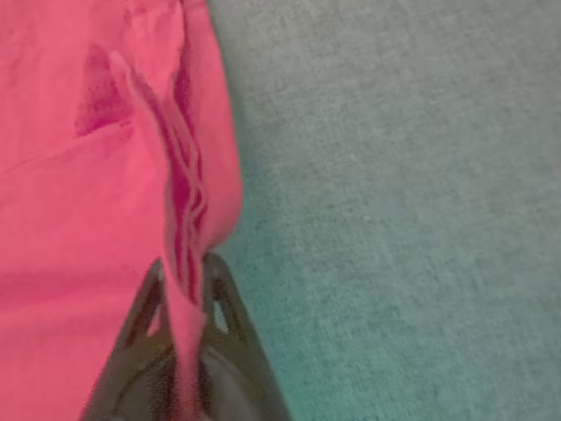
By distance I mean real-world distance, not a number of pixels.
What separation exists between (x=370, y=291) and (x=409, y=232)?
0.76 inches

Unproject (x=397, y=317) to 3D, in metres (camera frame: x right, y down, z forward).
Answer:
(0.031, 0.029, 0.142)

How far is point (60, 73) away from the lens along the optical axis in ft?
0.474

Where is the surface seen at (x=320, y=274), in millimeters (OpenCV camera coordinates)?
(11, 18, 143)

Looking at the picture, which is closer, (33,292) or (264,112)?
(33,292)

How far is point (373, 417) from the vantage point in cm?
13.8

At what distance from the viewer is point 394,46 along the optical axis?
0.159m

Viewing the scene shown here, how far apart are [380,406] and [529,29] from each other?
4.55 inches

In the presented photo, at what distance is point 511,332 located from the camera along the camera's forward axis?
143mm

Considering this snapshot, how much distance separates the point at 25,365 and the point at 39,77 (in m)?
0.086

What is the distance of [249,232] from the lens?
14.5 centimetres

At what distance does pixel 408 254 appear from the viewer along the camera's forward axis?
145 millimetres

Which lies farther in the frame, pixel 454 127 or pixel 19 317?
pixel 454 127

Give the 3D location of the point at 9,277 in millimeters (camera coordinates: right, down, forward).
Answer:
(-73, 18, 124)

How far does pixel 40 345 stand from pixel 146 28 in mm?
96

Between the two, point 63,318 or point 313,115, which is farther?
point 313,115

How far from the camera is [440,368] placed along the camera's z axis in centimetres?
14.1

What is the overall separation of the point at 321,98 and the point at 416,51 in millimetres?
31

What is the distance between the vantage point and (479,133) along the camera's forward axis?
153 mm

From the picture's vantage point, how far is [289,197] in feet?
0.484

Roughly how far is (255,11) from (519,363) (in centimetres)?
12.6
